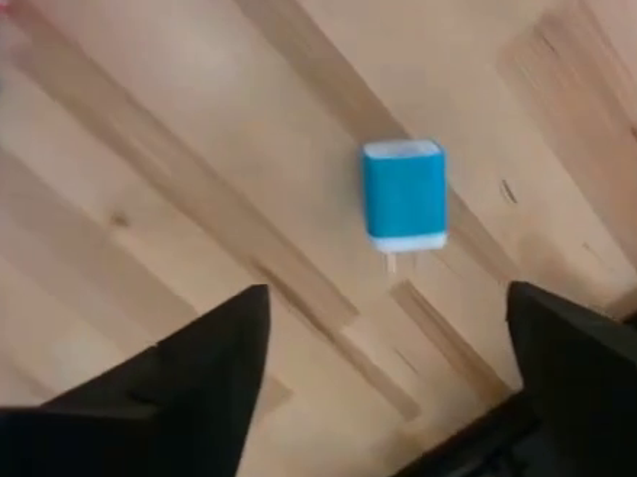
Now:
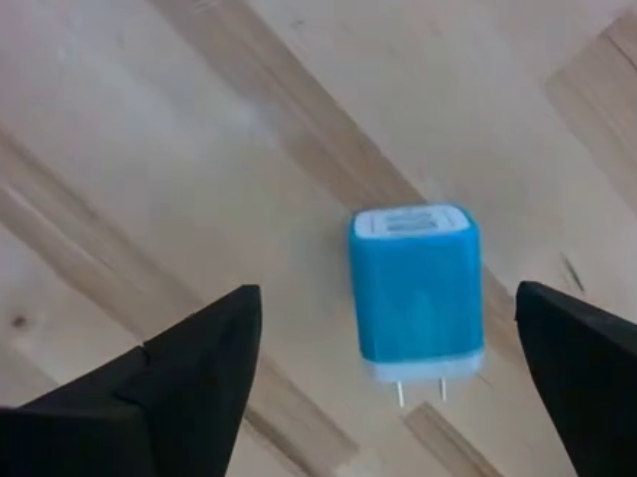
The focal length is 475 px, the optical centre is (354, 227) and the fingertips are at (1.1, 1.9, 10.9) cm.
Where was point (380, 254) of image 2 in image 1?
[383, 169]
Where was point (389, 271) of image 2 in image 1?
[388, 179]
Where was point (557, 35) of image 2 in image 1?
[501, 25]
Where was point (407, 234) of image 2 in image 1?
[400, 156]
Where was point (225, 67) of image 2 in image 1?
[275, 39]
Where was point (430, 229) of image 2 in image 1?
[414, 154]
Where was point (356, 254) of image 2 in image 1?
[367, 169]
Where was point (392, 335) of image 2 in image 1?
[388, 220]
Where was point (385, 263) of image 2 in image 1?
[385, 174]
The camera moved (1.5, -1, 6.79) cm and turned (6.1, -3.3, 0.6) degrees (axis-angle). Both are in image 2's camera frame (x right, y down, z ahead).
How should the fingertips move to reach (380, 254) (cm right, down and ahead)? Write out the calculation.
Match in image 1: (383, 169)
Lens distortion: small
Without the rotation = (383, 169) rotated by (-6.1, 3.3, -0.6) degrees = (410, 219)
Disparity in y = 219 - 254 = -35 px
Pixels from centre = 219 - 227 = -8 px
Depth = (focal length * move down - pixels from centre * move ahead) / disparity = (475 * (-1) - (-8) * 6.79) / (-35) = (-475 - (-54.32)) / (-35) = -420.68 / (-35) = 12.0 cm
Right of the camera = (x - centre x) * depth / focal length = (380 - 354) * 12.0 / 475 = 0.7 cm
Down from the camera = (y - centre y) * depth / focal length = (254 - 227) * 12.0 / 475 = 0.7 cm
From the fingertips = (right, down, depth) - fingertips = (0.7, 0.7, 12.0) - (1.1, 1.9, 10.9) = (-0.4, -1.2, 1.1) cm
If I closed now, would that point be between the fingertips? maybe
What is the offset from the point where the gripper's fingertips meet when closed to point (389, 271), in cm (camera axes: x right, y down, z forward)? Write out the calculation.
Match in image 1: (388, 179)
Lens distortion: small
Without the rotation = (388, 179) rotated by (-6.1, 3.3, -0.6) degrees = (415, 229)
Disparity in y = 229 - 271 = -42 px
Pixels from centre = 229 - 227 = 2 px
Depth = (focal length * move down - pixels from centre * move ahead) / disparity = (475 * (-1) - 2 * 6.79) / (-42) = (-475 - 13.58) / (-42) = -488.58 / (-42) = 11.6 cm
Right of the camera = (x - centre x) * depth / focal length = (389 - 354) * 11.6 / 475 = 0.9 cm
Down from the camera = (y - centre y) * depth / focal length = (271 - 227) * 11.6 / 475 = 1.1 cm
From the fingertips = (right, down, depth) - fingertips = (0.9, 1.1, 11.6) - (1.1, 1.9, 10.9) = (-0.2, -0.8, 0.7) cm
If I closed now, would that point be between the fingertips? maybe
